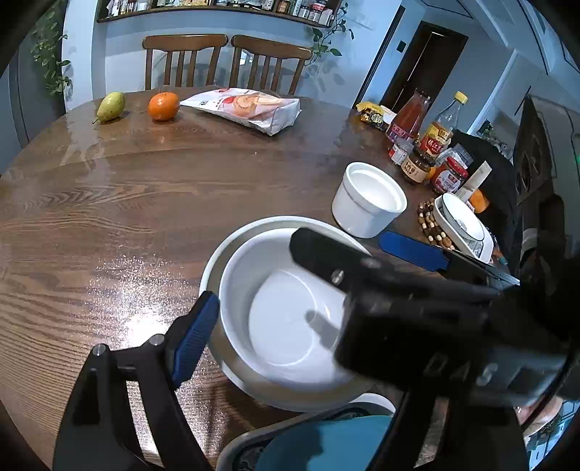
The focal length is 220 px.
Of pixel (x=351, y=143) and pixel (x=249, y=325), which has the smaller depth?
pixel (x=249, y=325)
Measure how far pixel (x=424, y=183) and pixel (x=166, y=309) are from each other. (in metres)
0.550
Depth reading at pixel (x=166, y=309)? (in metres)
0.155
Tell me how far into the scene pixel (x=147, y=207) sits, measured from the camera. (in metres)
0.207
